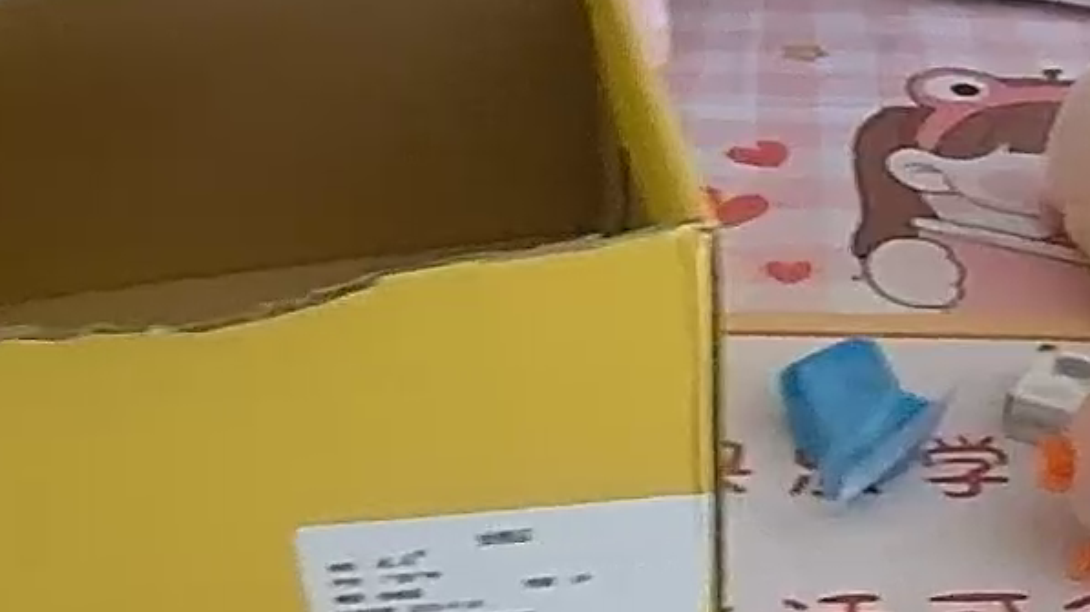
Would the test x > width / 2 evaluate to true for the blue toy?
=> Yes
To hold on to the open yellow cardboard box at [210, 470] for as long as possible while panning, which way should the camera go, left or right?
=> Left
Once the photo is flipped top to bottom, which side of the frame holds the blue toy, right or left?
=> Right
